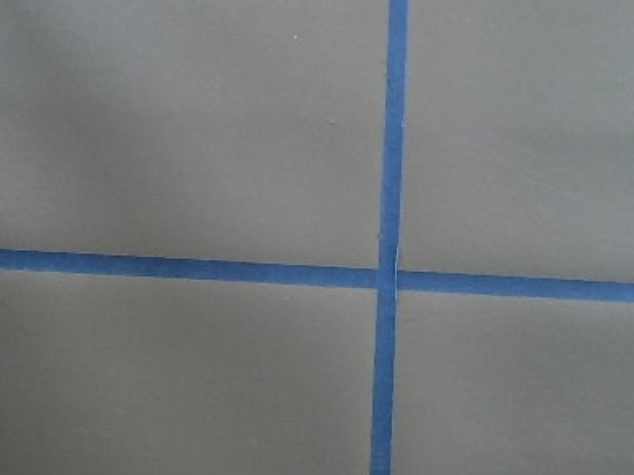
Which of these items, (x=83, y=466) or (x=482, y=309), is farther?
(x=482, y=309)

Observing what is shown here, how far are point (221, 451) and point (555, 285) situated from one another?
18.4 centimetres

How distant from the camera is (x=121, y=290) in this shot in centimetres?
36.7

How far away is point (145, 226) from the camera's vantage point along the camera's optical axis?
0.37 m

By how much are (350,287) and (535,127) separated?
12.5cm

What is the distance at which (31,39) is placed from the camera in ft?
1.26

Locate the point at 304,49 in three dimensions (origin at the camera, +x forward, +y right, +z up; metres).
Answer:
(0.396, -0.007, 0.095)

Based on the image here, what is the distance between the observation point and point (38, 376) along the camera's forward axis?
0.36 metres

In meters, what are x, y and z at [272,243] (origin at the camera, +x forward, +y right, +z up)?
(0.378, -0.022, -0.003)

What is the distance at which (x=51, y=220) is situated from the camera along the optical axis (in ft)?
1.21

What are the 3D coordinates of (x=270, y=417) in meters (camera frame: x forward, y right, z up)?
(0.363, -0.022, -0.088)

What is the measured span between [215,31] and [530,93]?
0.537ft

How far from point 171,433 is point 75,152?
0.15 metres

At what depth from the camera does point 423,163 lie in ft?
1.28

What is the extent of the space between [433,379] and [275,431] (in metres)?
0.08

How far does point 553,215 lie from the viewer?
0.39 m

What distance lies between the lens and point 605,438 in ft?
1.23

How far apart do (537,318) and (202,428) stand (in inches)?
6.86

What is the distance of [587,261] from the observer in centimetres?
39.0

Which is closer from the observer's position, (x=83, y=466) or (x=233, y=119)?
(x=83, y=466)
